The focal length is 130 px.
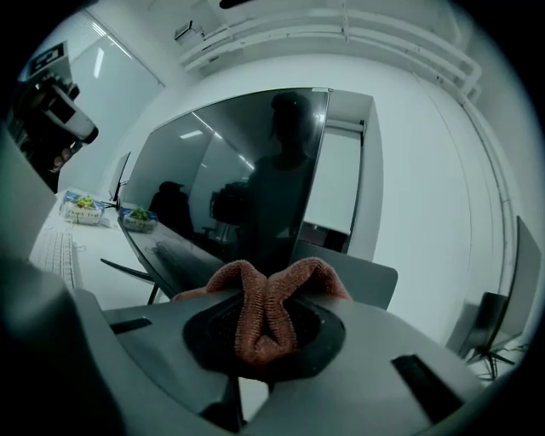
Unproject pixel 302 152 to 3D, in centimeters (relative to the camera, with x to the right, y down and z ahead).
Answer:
(3.2, -6.7, 11.6)

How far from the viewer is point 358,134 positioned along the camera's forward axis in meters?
0.573

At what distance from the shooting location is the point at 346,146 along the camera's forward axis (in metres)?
0.578

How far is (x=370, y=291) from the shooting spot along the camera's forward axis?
18.3cm

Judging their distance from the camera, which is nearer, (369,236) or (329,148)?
(369,236)

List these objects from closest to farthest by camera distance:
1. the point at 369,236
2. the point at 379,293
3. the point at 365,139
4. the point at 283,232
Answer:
the point at 283,232 < the point at 379,293 < the point at 369,236 < the point at 365,139

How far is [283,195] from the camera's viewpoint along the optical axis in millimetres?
115

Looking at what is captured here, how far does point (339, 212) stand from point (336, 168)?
22.9 centimetres

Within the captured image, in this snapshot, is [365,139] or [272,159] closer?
[272,159]

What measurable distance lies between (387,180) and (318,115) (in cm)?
35.8

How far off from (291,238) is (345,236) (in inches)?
21.37

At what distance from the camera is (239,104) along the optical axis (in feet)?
0.525

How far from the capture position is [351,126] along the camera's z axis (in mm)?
567

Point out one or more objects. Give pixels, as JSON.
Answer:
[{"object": "cloth", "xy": [266, 318]}, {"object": "monitor", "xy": [239, 186]}]

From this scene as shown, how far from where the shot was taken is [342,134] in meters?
0.598

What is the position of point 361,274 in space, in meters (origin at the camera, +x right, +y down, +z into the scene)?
(0.169, 0.101, 0.198)

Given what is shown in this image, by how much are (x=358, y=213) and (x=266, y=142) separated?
0.528 meters

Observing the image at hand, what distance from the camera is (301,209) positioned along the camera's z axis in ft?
0.356
